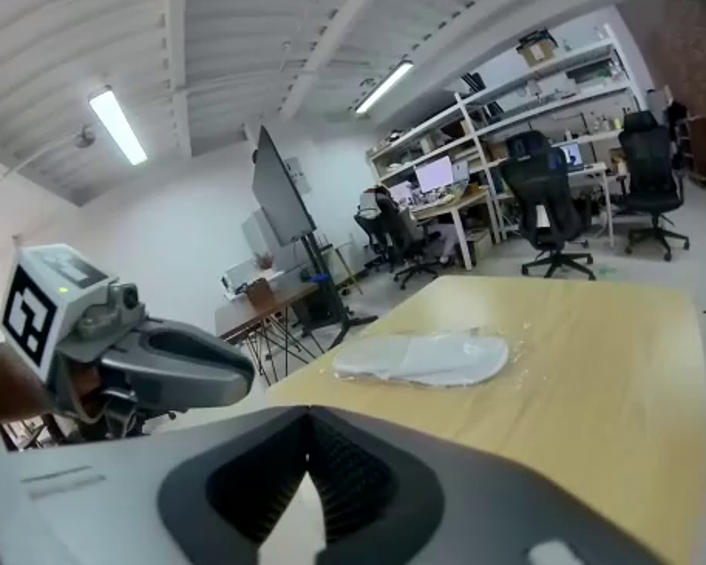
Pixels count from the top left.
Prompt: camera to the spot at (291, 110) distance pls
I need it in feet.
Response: About 9.4 ft.

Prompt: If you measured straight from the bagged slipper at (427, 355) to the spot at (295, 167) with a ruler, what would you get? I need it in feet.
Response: About 11.5 ft.

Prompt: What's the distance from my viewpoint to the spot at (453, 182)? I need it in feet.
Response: About 8.7 ft.

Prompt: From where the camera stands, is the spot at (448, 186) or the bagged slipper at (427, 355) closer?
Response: The bagged slipper at (427, 355).

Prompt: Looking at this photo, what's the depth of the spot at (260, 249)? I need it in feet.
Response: About 8.9 ft.

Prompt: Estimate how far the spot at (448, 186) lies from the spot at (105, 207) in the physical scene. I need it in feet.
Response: About 14.5 ft.

